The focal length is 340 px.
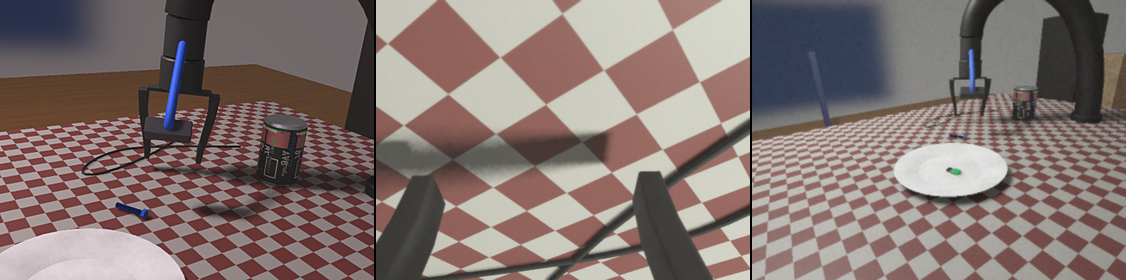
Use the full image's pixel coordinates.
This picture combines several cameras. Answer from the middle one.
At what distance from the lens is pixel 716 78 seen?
0.443 feet

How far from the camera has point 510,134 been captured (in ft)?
0.497

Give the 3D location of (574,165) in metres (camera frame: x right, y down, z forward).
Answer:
(0.005, 0.012, 0.168)

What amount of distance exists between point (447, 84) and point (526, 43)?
3.5cm

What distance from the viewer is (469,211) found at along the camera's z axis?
0.628 ft

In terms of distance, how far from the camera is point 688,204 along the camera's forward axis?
0.643 ft

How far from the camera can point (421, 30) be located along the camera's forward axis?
115 millimetres

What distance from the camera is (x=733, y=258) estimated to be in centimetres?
24.7

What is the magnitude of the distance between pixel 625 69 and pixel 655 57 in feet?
0.037

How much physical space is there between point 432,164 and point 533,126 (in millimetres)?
55

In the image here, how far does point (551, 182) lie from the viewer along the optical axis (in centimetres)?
17.7

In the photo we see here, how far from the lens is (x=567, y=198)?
0.187 meters

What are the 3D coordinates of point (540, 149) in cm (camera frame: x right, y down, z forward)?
(-1.1, 0.5, 15.9)

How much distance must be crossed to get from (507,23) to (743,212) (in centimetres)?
16.9

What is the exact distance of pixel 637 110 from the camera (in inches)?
5.71

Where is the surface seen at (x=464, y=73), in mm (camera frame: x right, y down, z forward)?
(-37, -25, 128)
